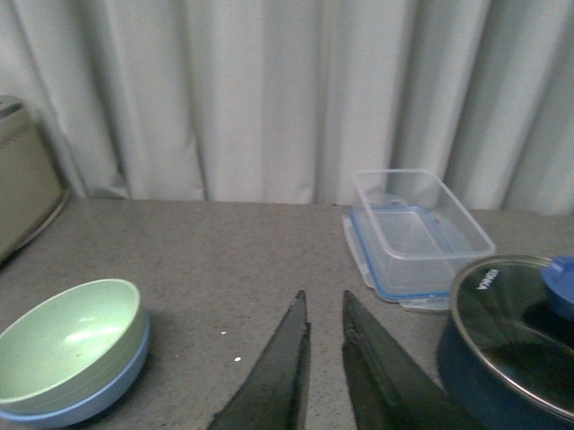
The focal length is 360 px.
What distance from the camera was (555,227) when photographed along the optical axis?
58.6 cm

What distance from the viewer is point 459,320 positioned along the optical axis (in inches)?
12.07

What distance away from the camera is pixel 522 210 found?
2.078 ft

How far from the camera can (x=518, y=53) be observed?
500 mm

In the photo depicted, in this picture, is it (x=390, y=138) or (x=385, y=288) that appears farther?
(x=390, y=138)

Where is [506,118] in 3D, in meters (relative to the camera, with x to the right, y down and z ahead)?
(0.337, -0.156, 0.546)

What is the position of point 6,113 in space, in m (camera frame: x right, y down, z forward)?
(-0.393, -0.149, 0.496)

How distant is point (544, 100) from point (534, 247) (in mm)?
228

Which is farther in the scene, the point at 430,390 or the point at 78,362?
the point at 78,362

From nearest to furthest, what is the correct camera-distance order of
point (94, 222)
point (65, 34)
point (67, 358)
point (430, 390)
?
point (430, 390) → point (67, 358) → point (65, 34) → point (94, 222)

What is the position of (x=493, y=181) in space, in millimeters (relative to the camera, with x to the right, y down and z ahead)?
(351, -65, 604)

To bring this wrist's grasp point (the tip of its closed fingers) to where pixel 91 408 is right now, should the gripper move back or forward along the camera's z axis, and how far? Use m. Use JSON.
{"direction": "forward", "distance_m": 0.196}

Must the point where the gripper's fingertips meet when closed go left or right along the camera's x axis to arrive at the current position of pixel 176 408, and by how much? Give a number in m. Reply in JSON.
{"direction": "left", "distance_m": 0.112}

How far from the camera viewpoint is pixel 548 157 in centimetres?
59.0

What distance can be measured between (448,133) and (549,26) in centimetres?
17.7

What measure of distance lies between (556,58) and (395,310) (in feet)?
1.398

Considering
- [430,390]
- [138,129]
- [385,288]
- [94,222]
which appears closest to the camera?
[430,390]

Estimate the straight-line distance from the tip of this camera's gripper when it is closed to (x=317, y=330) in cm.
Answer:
32.1

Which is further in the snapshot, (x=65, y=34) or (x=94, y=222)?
(x=94, y=222)

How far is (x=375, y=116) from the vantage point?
1.791ft

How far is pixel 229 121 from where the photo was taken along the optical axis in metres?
0.551

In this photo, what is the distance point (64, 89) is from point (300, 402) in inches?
23.21

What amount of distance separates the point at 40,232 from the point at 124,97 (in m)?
0.259

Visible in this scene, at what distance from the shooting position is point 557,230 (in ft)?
1.898

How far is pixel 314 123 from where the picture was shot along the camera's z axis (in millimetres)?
556

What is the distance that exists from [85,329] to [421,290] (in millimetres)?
389

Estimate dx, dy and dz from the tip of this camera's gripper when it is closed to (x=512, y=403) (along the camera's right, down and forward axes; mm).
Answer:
(160, 115, 164)
